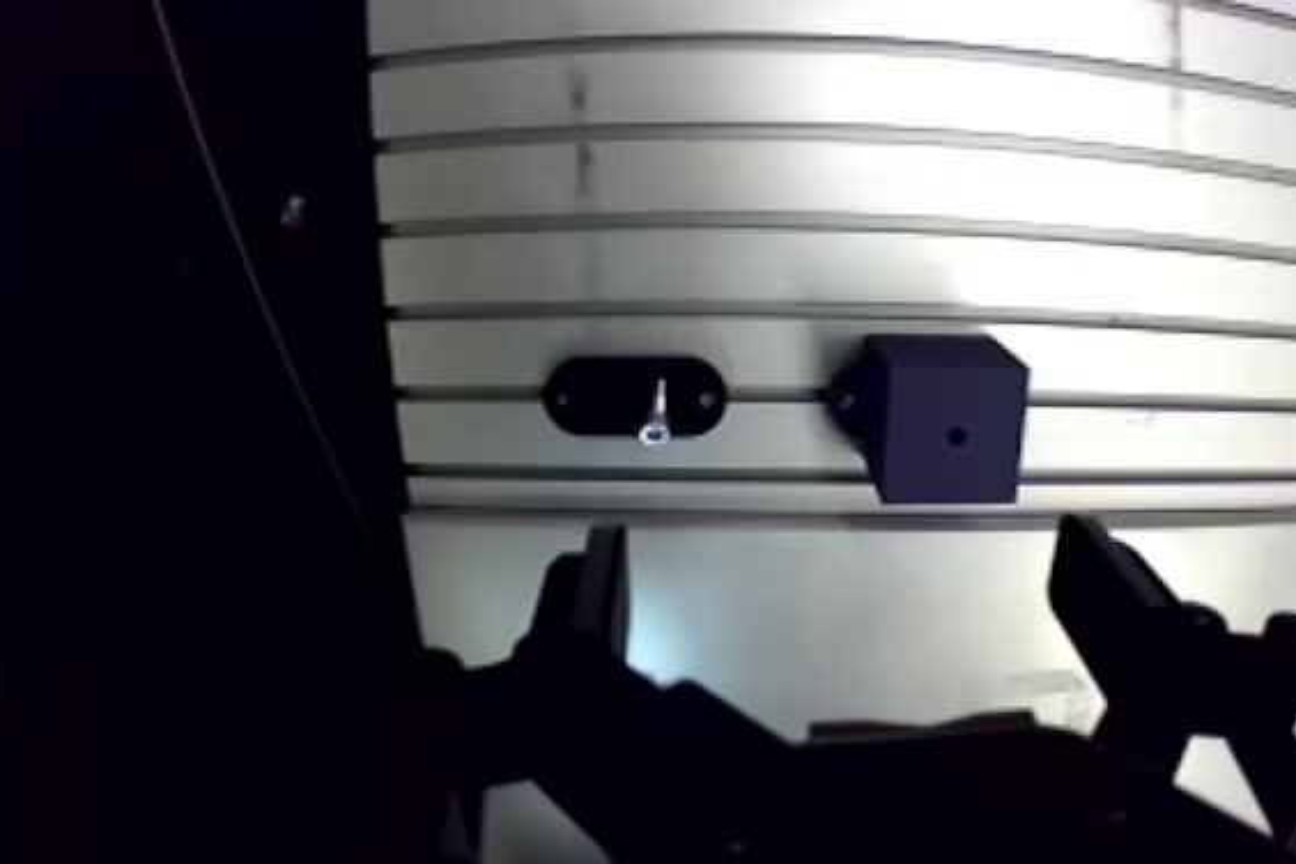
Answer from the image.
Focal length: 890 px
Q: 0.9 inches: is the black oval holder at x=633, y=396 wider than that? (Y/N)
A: Y.
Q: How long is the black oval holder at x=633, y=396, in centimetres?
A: My estimate is 10.6 centimetres.
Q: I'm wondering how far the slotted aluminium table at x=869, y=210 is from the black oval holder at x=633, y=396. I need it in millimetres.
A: Around 168 millimetres.
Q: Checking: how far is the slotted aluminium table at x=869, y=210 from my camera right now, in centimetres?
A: About 46.8 centimetres from the camera.
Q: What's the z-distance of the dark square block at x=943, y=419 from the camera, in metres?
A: Approximately 0.434 metres.
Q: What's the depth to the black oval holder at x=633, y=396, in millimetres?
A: Estimated at 495 millimetres.
